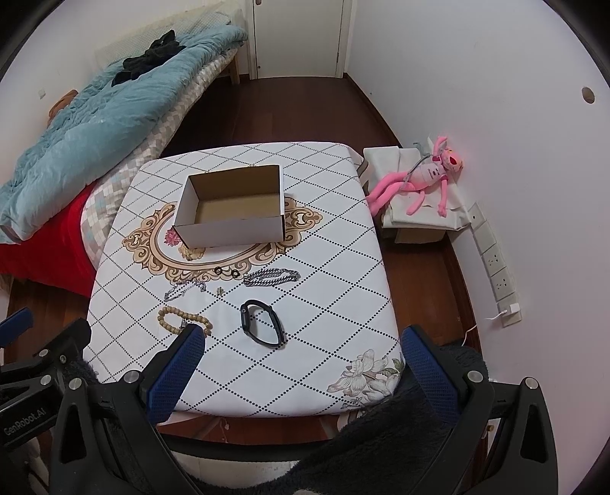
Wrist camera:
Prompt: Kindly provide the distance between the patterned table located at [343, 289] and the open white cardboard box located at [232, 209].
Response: ~24.9 centimeters

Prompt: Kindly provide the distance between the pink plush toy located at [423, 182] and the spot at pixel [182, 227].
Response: ~83.5 centimeters

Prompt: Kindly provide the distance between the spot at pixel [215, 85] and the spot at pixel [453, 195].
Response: ~230.2 centimeters

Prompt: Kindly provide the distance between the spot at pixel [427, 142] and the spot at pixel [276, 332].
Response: ~102.6 centimeters

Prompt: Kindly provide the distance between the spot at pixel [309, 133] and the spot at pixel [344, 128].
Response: ~24.3 centimeters

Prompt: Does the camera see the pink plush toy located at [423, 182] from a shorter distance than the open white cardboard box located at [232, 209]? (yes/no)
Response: no

